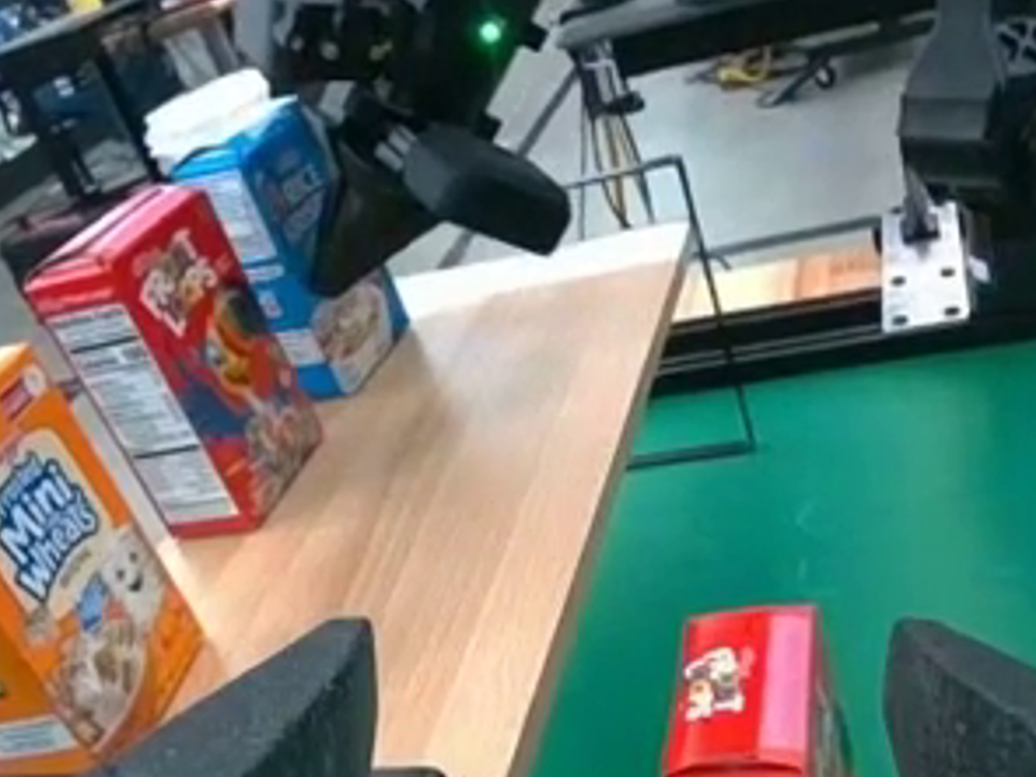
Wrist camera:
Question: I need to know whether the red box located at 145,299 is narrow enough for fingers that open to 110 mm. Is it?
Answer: yes

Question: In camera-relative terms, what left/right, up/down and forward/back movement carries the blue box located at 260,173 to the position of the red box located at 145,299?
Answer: 24 mm to the left, 66 mm down, 77 mm back

